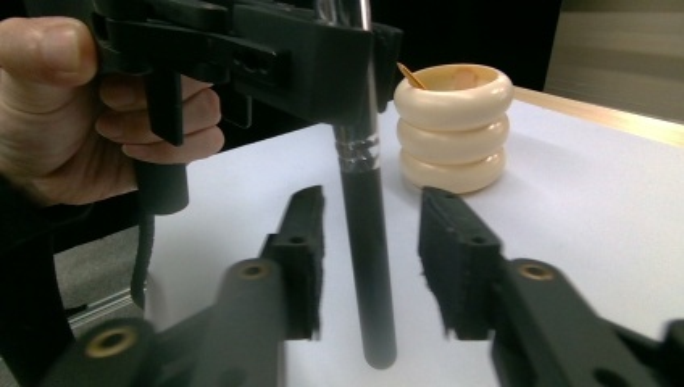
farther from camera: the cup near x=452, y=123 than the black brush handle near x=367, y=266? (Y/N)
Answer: Y.
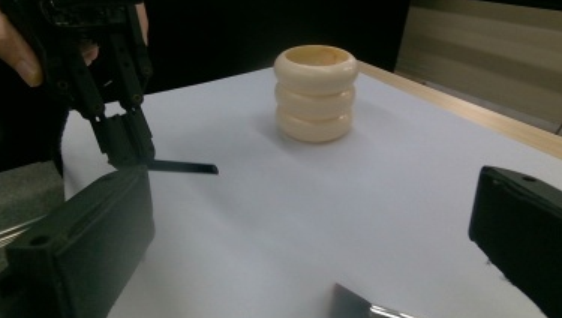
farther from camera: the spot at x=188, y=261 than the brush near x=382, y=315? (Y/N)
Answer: Y.
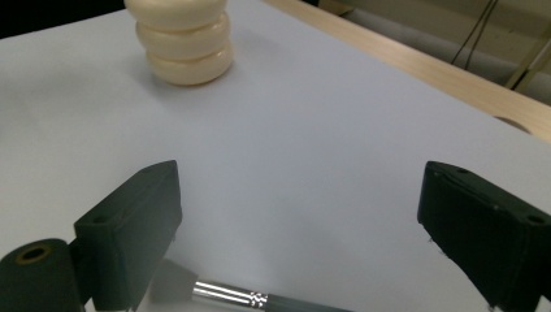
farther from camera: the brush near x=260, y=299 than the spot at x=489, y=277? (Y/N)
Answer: Y.
